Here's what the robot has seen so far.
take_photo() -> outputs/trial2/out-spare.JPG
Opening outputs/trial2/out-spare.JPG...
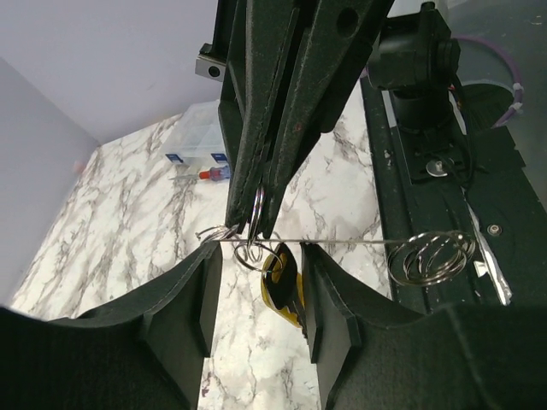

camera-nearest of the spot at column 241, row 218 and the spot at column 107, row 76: The spot at column 241, row 218.
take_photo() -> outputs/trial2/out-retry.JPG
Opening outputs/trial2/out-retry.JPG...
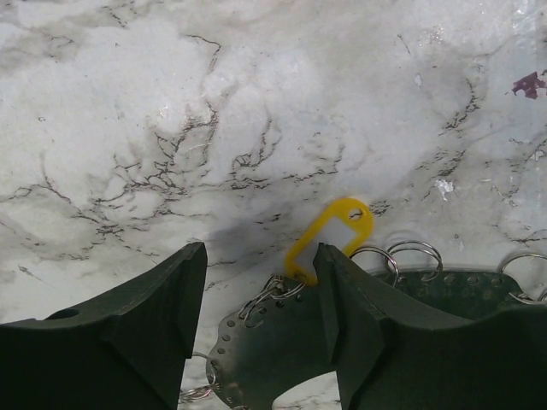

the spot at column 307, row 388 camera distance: 17.9 cm.
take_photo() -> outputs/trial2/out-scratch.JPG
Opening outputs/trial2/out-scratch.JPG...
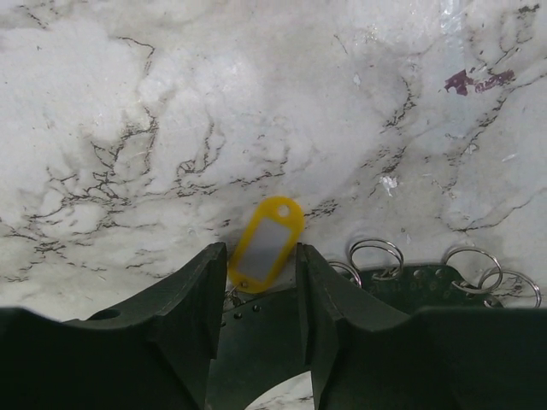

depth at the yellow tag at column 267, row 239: 15.0 cm.
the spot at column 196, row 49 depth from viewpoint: 12.7 cm.
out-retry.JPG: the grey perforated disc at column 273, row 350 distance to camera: 17.5 cm.
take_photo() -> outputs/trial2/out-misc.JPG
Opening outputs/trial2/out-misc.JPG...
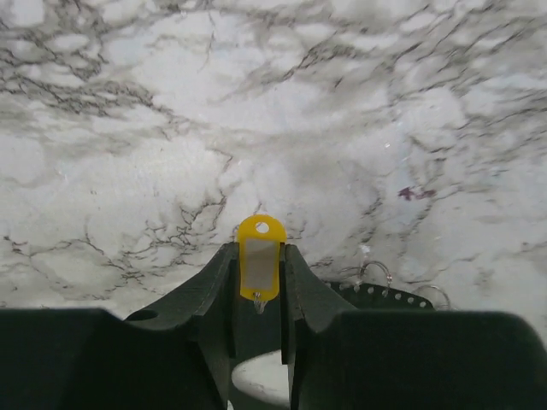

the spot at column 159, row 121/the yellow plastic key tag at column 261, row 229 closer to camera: The yellow plastic key tag at column 261, row 229.
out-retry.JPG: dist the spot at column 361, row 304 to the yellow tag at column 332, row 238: 6.8 cm.
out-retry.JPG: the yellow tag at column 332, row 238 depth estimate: 15.1 cm.
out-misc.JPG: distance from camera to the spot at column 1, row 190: 21.6 cm.
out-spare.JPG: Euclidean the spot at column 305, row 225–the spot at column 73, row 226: 53.6 cm.
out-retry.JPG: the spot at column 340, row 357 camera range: 11.3 cm.
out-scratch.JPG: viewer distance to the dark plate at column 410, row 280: 15.3 cm.
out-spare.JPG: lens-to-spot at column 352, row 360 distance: 6.2 cm.
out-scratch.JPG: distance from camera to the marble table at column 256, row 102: 13.2 cm.
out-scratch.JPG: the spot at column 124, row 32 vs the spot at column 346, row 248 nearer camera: The spot at column 124, row 32.
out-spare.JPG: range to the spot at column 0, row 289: 64.2 cm.
